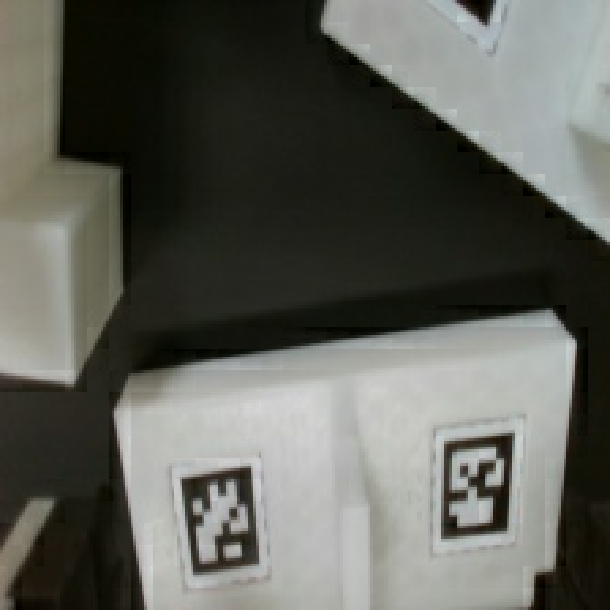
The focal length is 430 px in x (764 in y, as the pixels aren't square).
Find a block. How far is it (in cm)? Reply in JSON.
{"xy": [428, 461], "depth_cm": 12.3}
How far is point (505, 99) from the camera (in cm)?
10.1
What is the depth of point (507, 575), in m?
0.133
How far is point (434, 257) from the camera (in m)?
0.123
